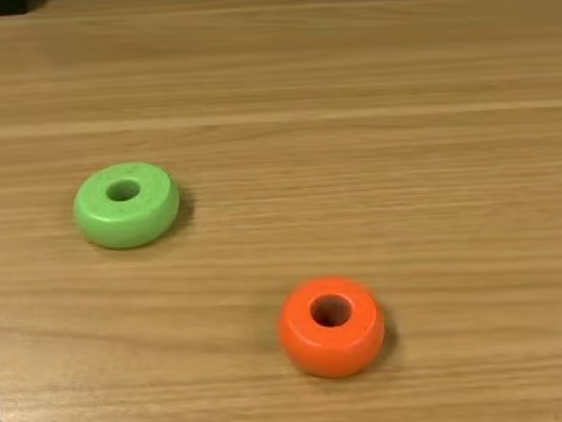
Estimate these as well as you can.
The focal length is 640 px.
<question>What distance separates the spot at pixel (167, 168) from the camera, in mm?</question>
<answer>376 mm</answer>
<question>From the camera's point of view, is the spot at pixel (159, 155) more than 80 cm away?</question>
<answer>no</answer>
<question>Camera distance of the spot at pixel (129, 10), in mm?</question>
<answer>550 mm</answer>
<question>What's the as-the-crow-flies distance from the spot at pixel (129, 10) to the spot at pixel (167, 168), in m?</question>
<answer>0.24 m</answer>
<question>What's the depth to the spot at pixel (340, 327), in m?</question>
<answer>0.26 m</answer>
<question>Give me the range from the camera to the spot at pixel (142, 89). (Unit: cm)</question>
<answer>45 cm</answer>
